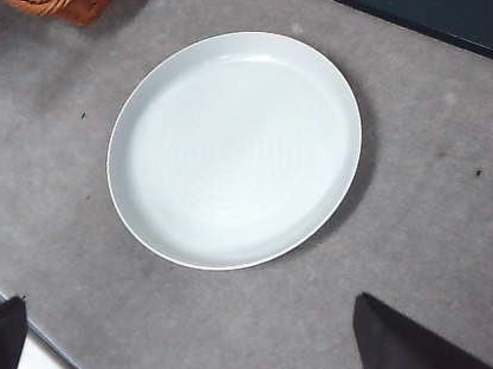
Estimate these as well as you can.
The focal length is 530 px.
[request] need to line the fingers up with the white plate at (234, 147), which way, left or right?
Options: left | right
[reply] right
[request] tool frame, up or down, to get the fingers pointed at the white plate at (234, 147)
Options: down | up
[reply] down
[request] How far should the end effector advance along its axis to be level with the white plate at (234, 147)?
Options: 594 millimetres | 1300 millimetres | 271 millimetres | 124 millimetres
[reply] 271 millimetres
